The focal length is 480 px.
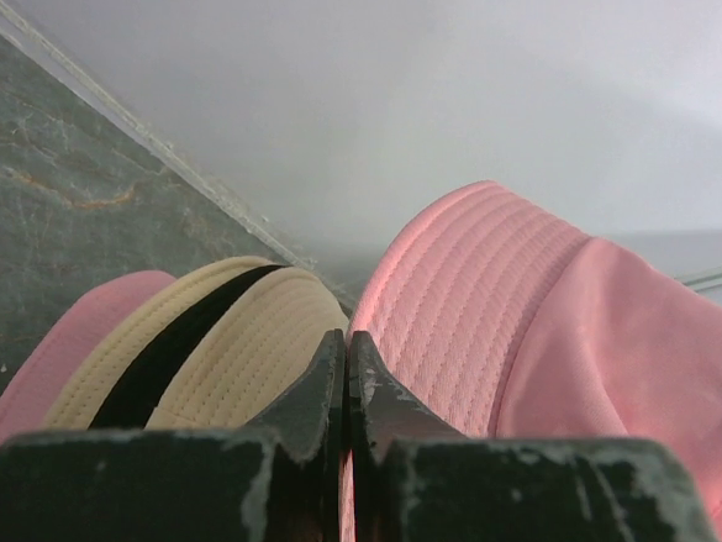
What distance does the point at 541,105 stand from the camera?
514 mm

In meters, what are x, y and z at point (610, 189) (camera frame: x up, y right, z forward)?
(0.109, 0.333, 0.644)

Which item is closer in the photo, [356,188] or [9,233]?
[9,233]

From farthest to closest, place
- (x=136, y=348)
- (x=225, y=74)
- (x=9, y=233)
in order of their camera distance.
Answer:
1. (x=225, y=74)
2. (x=9, y=233)
3. (x=136, y=348)

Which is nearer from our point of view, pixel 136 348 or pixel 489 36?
pixel 136 348

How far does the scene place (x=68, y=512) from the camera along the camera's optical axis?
0.03 metres

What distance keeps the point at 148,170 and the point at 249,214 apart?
14.6 centimetres

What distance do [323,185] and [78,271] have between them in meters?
0.29

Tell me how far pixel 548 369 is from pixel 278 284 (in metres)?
0.14

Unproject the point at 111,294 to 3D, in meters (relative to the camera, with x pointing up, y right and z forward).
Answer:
(-0.013, -0.142, 0.271)

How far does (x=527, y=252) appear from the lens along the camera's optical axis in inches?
8.66

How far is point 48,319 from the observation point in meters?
0.36

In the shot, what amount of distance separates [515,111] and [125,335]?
0.46 m

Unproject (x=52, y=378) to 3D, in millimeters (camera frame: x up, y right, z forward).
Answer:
(-53, -153, 234)

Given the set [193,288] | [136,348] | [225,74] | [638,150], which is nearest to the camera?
[136,348]

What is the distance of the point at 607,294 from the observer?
226 millimetres

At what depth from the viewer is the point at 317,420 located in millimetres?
80

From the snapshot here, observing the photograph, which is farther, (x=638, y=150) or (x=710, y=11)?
(x=638, y=150)

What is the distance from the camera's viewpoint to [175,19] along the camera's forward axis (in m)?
0.41

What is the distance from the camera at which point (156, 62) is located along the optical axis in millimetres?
442

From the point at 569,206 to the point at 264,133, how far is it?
42.6 cm

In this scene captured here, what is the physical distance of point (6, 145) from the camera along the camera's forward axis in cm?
36.8

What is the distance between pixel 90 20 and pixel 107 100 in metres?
0.07
